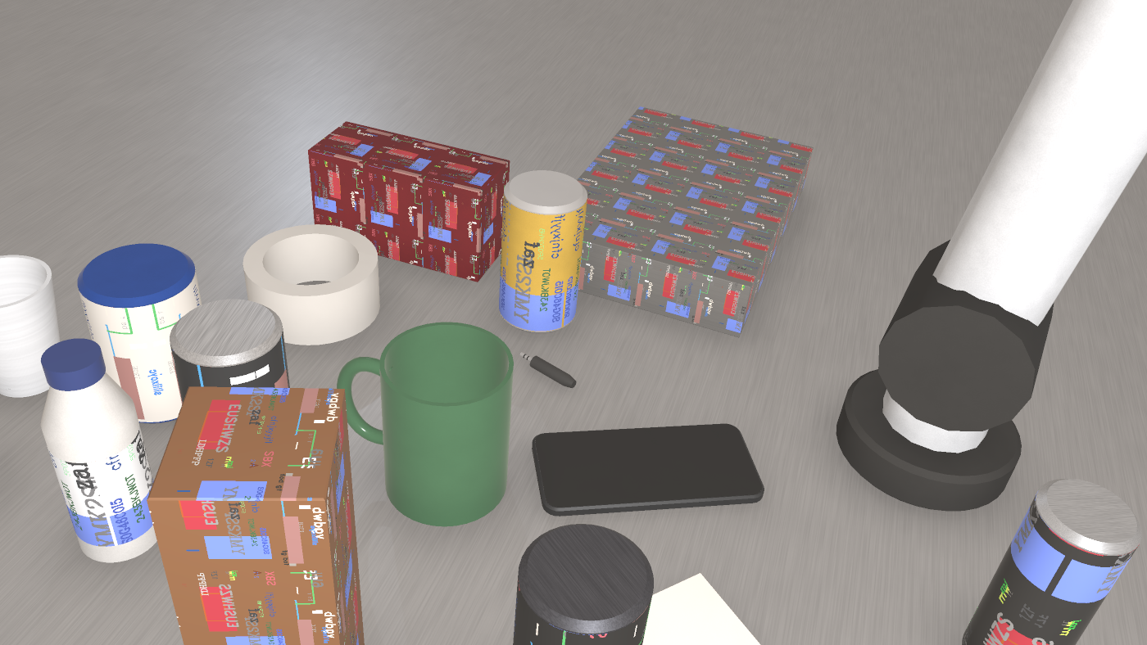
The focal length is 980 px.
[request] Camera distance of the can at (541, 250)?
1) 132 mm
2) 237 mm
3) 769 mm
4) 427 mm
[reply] 3
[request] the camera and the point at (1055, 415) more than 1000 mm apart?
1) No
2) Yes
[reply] 1
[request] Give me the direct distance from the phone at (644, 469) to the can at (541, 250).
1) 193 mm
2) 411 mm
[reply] 1
